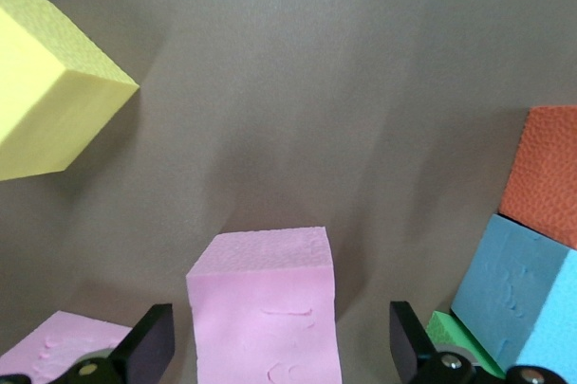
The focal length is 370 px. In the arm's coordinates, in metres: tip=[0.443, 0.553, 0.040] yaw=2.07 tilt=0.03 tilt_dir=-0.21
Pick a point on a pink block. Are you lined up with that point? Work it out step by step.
Pink block: pixel (260, 286)
Where the gripper would land: (281, 308)
Offset right in the image: about -0.007 m
Offset up in the image: about 0.019 m
Image right, in the arm's axes = (cos(yaw), sin(yaw)) = (cos(2.07), sin(2.07)) = (-0.479, 0.878)
Image up, in the arm's axes = (-sin(yaw), cos(yaw)) = (-0.878, -0.479)
Move = offset right * image right + offset up * image up = -0.007 * (-0.479, 0.878) + 0.019 * (-0.878, -0.479) = (-0.013, -0.015) m
Target = tip + move = (0.443, 0.553) + (-0.013, -0.015) = (0.430, 0.538) m
Length of the move = sqrt((-0.013)^2 + (-0.015)^2) = 0.01985 m
Lined up (within 0.02 m)? 0.01985 < 0.02, so yes
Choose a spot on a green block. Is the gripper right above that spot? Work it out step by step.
Green block: pixel (446, 330)
Where the gripper would land: (281, 308)
Offset right in the image: about 0.084 m
Offset up in the image: about -0.026 m
Image right, in the arm's axes = (cos(yaw), sin(yaw)) = (cos(2.07), sin(2.07)) = (-0.479, 0.878)
Image up, in the arm's axes = (-sin(yaw), cos(yaw)) = (-0.878, -0.479)
Move = offset right * image right + offset up * image up = 0.084 * (-0.479, 0.878) + (-0.026) * (-0.878, -0.479) = (-0.017, 0.086) m
Target = tip + move = (0.443, 0.553) + (-0.017, 0.086) = (0.426, 0.639) m
Length of the move = sqrt((-0.017)^2 + 0.086^2) = 0.088 m
Lined up (within 0.02 m)? 0.088 >= 0.02, so no
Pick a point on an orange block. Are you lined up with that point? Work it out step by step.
Orange block: pixel (555, 194)
Where the gripper would land: (281, 308)
Offset right in the image: about 0.123 m
Offset up in the image: about 0.049 m
Image right, in the arm's axes = (cos(yaw), sin(yaw)) = (cos(2.07), sin(2.07)) = (-0.479, 0.878)
Image up, in the arm's axes = (-sin(yaw), cos(yaw)) = (-0.878, -0.479)
Move = offset right * image right + offset up * image up = 0.123 * (-0.479, 0.878) + 0.049 * (-0.878, -0.479) = (-0.102, 0.085) m
Target = tip + move = (0.443, 0.553) + (-0.102, 0.085) = (0.341, 0.638) m
Length of the move = sqrt((-0.102)^2 + 0.085^2) = 0.133 m
Lined up (within 0.02 m)? 0.133 >= 0.02, so no
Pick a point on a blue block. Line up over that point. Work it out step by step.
Blue block: pixel (532, 294)
Where the gripper would land: (281, 308)
Offset right in the image: about 0.107 m
Offset up in the image: about 0.009 m
Image right, in the arm's axes = (cos(yaw), sin(yaw)) = (cos(2.07), sin(2.07)) = (-0.479, 0.878)
Image up, in the arm's axes = (-sin(yaw), cos(yaw)) = (-0.878, -0.479)
Move = offset right * image right + offset up * image up = 0.107 * (-0.479, 0.878) + 0.009 * (-0.878, -0.479) = (-0.059, 0.090) m
Target = tip + move = (0.443, 0.553) + (-0.059, 0.090) = (0.384, 0.643) m
Length of the move = sqrt((-0.059)^2 + 0.090^2) = 0.108 m
Lined up to begin with (within 0.02 m)? 0.108 >= 0.02, so no
